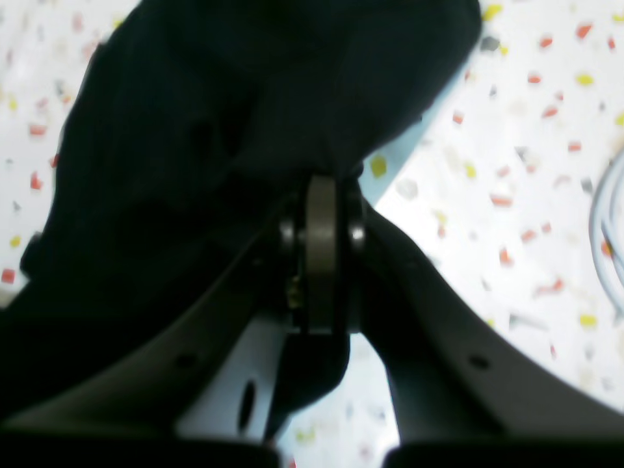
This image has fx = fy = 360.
Q: Tell me the distance from the camera to the spot at pixel x=494, y=400.
A: I'd estimate 4.9 cm.
Q: Tell me the distance from the camera to the spot at pixel x=511, y=262.
A: I'd estimate 20.9 cm.
Q: Tell me the distance from the camera to the spot at pixel x=580, y=93.
A: I'd estimate 21.0 cm.
Q: Tell me the distance from the camera to the spot at pixel x=557, y=45.
A: I'd estimate 21.3 cm.
Q: Tell me the distance from the camera to the spot at pixel x=441, y=318.
A: I'd estimate 6.5 cm.
